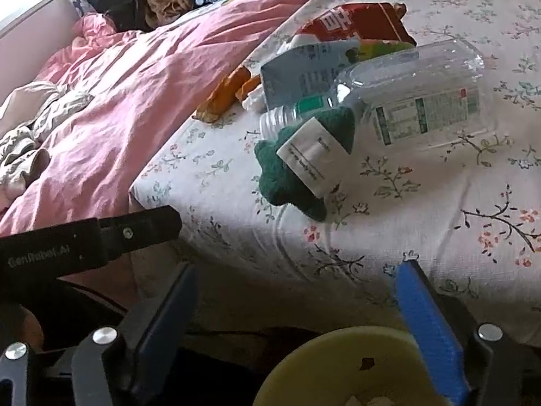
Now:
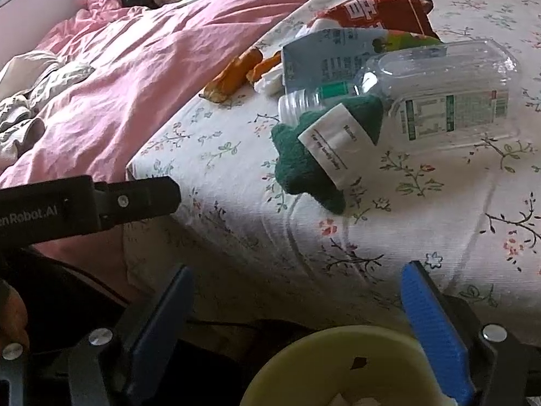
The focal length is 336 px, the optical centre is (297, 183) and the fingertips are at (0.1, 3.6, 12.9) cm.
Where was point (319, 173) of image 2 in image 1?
[298, 185]
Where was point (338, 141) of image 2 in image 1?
[313, 153]
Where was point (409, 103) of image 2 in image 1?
[380, 110]
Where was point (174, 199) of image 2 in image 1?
[175, 227]
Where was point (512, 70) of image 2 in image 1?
[481, 67]
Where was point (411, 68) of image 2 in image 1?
[380, 76]
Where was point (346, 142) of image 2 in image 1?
[320, 154]
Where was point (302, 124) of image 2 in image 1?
[280, 139]
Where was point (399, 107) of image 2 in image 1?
[370, 115]
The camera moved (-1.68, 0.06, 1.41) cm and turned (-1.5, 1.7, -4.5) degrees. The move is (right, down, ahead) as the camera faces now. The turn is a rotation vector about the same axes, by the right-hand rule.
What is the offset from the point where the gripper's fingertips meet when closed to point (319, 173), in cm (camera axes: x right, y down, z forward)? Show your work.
Same point in image 1: (298, 185)
Lens distortion: small
Corrected for the turn = (298, 185) rotated by (1.5, -1.7, 4.5) degrees = (288, 176)
Disparity in x = 288 - 319 = -31 px
Pixels from centre = 288 - 297 = -9 px
Depth = (focal length · move right - pixels from centre · move ahead) / disparity = (336 · (-1.68) - (-9) · 1.41) / (-31) = (-564.48 - (-12.69)) / (-31) = -551.79 / (-31) = 17.8 cm
Right of the camera = (x - centre x) · depth / focal length = (319 - 297) · 17.8 / 336 = 1.2 cm
Down from the camera = (y - centre y) · depth / focal length = (173 - 183) · 17.8 / 336 = -0.5 cm
From the fingertips = (right, down, depth) - fingertips = (1.2, -0.5, 17.8) - (0.1, 3.6, 12.9) = (1.1, -4.1, 4.9) cm
Is that point where the fingertips would close? no
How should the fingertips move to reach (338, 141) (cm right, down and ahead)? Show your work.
Same point in image 1: (313, 153)
Lens distortion: small
Corrected for the turn = (313, 153) rotated by (1.5, -1.7, 4.5) degrees = (306, 145)
Disparity in x = 306 - 338 = -32 px
Pixels from centre = 306 - 297 = 9 px
Depth = (focal length · move right - pixels from centre · move ahead) / disparity = (336 · (-1.68) - 9 · 1.41) / (-32) = (-564.48 - 12.69) / (-32) = -577.17 / (-32) = 18.0 cm
Right of the camera = (x - centre x) · depth / focal length = (338 - 297) · 18.0 / 336 = 2.2 cm
Down from the camera = (y - centre y) · depth / focal length = (141 - 183) · 18.0 / 336 = -2.2 cm
From the fingertips = (right, down, depth) - fingertips = (2.2, -2.2, 18.0) - (0.1, 3.6, 12.9) = (2.1, -5.8, 5.1) cm
Is that point where the fingertips would close? no
